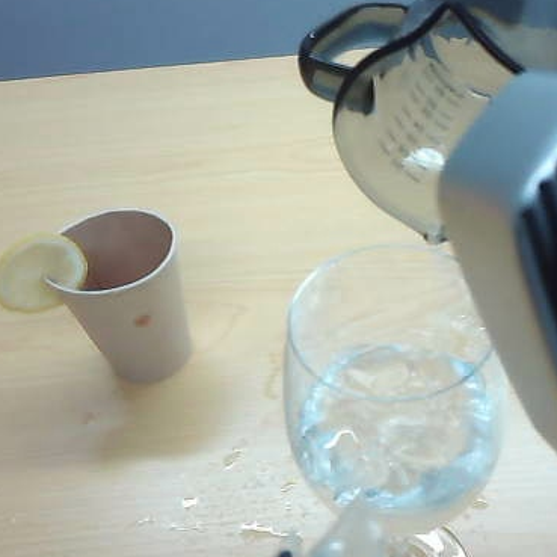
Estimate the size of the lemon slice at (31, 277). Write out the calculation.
True span: about 5.0 cm
Opposite edges: (2, 305), (72, 241)
Apparent span = sqrt((72 - 2)^2 + (305 - 241)^2) = 95 px
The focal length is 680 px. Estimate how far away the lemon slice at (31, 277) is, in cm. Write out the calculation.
Distance = focal length * true span / apparent span = 680 * 5.0 / 95 = 35.8 cm
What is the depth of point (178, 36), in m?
0.73
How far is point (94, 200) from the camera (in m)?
0.59
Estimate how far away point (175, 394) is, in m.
0.44
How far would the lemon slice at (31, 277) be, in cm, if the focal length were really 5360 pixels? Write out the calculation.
Distance = focal length * true span / apparent span = 5360 * 5.0 / 95 = 282.1 cm
